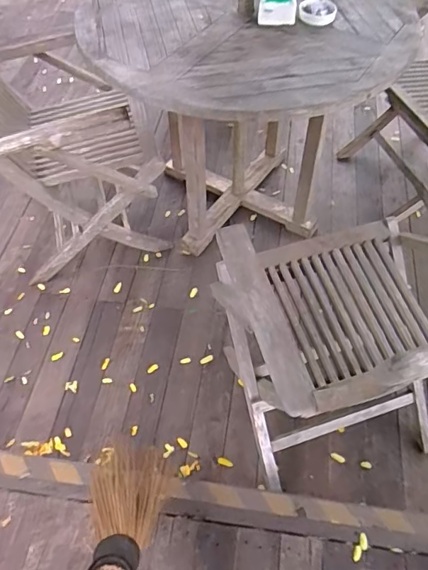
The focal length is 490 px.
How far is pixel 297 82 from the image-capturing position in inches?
44.60

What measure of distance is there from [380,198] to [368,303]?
0.783 metres

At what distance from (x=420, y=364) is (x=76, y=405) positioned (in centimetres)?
120.7

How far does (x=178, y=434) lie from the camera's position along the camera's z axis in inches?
55.57

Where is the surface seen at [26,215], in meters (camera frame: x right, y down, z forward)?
(-0.723, -0.266, 1.903)

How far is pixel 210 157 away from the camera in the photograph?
204.1 centimetres

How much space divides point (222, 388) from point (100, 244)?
676mm

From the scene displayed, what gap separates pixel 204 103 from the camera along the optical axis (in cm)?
112.2

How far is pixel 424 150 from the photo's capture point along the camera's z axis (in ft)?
6.783

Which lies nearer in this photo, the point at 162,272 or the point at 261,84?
the point at 261,84

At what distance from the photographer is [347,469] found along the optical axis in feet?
4.466

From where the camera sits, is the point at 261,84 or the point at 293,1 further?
the point at 293,1

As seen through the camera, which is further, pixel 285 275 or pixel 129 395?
pixel 129 395

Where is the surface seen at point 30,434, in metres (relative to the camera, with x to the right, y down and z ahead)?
(-0.531, 0.433, 1.428)

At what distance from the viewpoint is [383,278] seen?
4.148 feet

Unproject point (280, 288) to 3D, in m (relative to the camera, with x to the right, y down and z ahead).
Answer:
(0.166, 0.008, 1.235)

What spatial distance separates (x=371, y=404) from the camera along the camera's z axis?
1.336 meters

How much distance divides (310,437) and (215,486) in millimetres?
276

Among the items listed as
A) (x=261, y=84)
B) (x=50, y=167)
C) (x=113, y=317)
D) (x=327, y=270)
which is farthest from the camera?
(x=113, y=317)

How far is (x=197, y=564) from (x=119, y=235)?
1056mm

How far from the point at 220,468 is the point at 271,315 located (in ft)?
2.133

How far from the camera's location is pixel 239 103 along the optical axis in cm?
111.3

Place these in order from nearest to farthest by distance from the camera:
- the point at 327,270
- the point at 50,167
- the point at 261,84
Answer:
1. the point at 261,84
2. the point at 327,270
3. the point at 50,167
